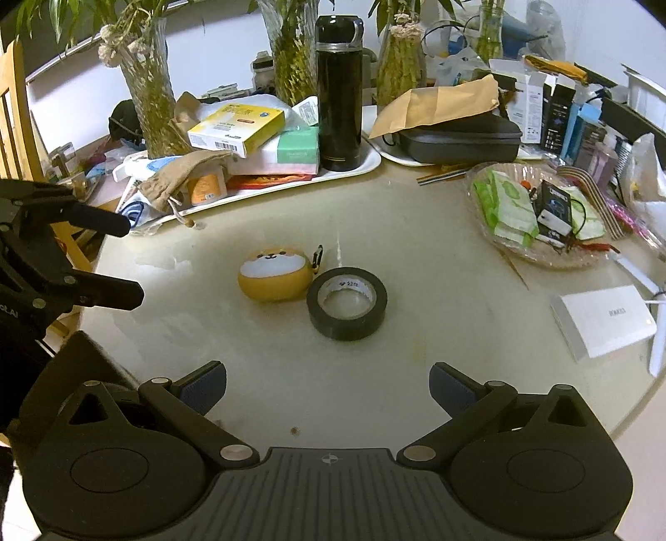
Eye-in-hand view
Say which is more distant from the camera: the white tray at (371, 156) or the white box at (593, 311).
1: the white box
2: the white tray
2

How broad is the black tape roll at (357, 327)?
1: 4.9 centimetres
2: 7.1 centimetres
2

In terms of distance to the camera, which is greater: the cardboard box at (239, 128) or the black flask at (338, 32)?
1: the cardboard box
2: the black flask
1

